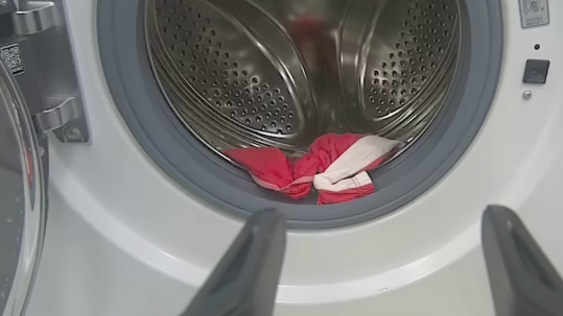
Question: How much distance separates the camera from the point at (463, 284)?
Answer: Estimated at 20.5 inches.

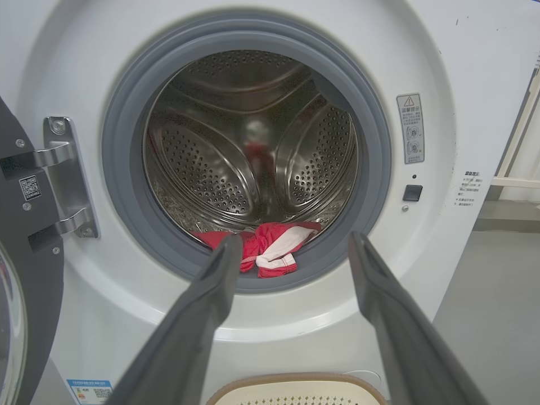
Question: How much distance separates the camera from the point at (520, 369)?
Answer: Estimated at 23.8 inches.

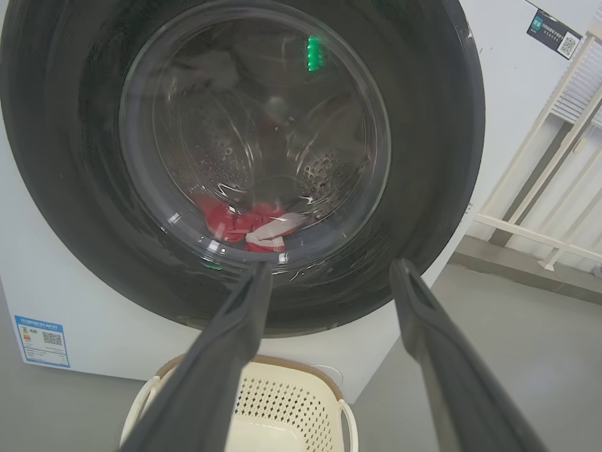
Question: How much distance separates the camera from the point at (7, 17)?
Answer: Estimated at 10.3 inches.

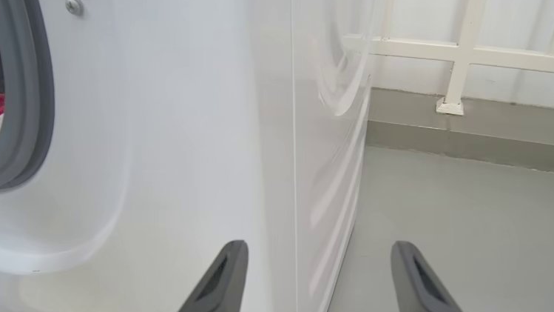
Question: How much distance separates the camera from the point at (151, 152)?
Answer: Estimated at 8.3 inches.

